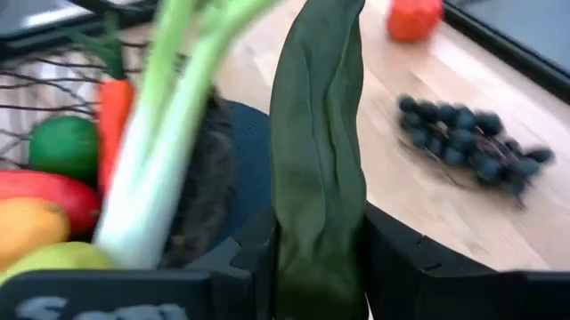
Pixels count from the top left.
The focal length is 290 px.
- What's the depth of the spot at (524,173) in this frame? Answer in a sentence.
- The distance from the camera to the spot at (524,173) is 23.4 cm.
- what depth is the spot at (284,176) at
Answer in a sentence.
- In this image, the depth of the spot at (284,176) is roughly 8.7 cm.
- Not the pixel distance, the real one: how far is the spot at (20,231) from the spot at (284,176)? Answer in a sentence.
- A straight line from the spot at (20,231) to the spot at (284,176) would be 20.9 cm long.
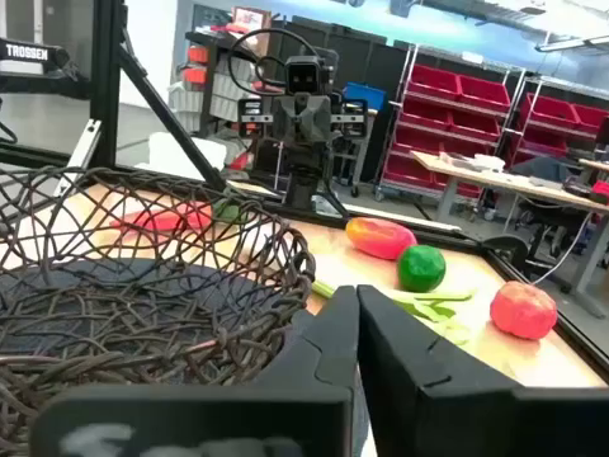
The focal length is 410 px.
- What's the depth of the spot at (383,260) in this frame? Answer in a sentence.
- The distance from the camera to the spot at (383,260) is 65.1 cm.
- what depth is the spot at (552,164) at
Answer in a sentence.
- In this image, the depth of the spot at (552,164) is roughly 297.6 cm.
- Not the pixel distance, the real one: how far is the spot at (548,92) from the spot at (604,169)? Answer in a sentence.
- A straight line from the spot at (548,92) to the spot at (604,169) would be 135.9 cm long.
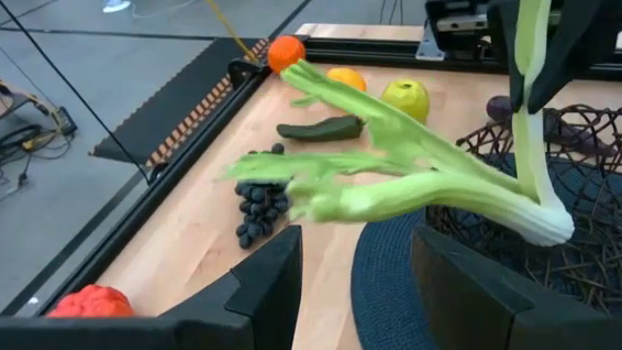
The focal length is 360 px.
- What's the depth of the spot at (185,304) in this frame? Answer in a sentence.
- The distance from the camera to the spot at (185,304) is 6.2 cm.
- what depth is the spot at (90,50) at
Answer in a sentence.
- In this image, the depth of the spot at (90,50) is roughly 328.9 cm.
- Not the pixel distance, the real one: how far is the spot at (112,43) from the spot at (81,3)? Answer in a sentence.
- A straight line from the spot at (112,43) to the spot at (81,3) would be 158.3 cm long.
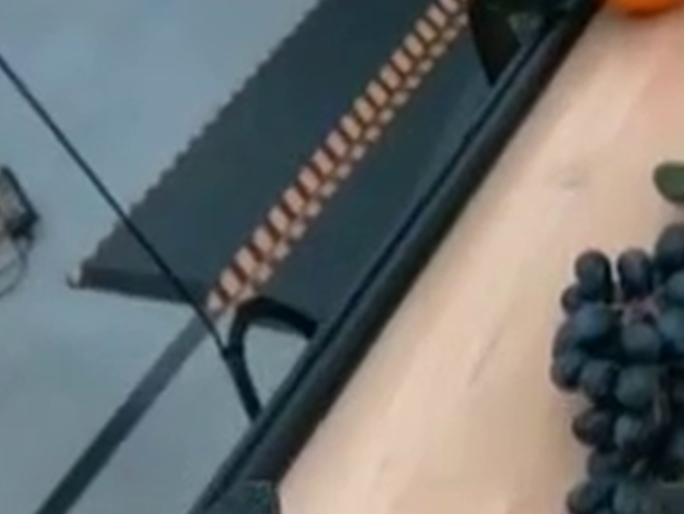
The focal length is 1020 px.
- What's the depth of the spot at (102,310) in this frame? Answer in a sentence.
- The distance from the camera to the spot at (102,310) is 223.5 cm.
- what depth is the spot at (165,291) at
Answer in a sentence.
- In this image, the depth of the spot at (165,291) is roughly 219.0 cm.
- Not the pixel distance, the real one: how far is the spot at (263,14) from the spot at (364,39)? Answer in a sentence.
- A straight line from the spot at (263,14) to the spot at (364,39) would be 50.0 cm long.
